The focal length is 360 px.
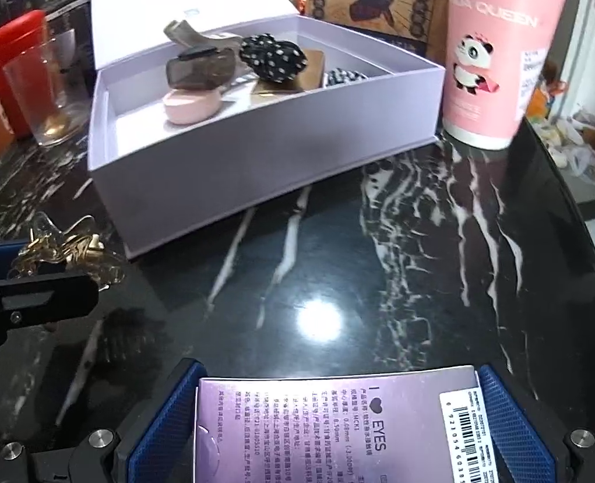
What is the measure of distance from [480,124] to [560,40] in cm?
199.8

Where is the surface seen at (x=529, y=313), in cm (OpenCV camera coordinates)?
(10.8, 3.3, 14.1)

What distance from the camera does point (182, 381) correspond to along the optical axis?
9.8 centimetres

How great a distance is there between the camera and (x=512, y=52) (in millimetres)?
172

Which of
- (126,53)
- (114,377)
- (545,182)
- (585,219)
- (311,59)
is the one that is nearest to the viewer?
(114,377)

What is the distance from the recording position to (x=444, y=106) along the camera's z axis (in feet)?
0.795

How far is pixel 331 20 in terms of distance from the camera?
0.324 metres

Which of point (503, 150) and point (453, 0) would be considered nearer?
point (453, 0)

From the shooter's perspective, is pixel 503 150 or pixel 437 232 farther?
pixel 503 150

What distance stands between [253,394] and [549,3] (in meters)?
0.253

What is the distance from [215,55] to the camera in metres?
0.264

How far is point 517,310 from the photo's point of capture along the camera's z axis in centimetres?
14.3

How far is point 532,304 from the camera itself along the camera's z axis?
144mm

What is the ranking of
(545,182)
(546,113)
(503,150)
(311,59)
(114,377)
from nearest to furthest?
(114,377), (545,182), (503,150), (311,59), (546,113)

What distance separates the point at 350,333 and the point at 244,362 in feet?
0.151

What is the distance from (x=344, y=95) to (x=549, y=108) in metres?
1.972

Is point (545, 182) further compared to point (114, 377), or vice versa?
point (545, 182)

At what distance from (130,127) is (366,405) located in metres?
0.311

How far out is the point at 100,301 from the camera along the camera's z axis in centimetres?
16.9

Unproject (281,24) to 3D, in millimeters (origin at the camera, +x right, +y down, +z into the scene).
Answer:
(-24, -236, 341)

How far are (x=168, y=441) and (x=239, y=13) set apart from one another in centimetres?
39.1

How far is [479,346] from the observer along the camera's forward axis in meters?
0.134

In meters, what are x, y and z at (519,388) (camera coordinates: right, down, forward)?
(0.063, 0.042, 0.082)
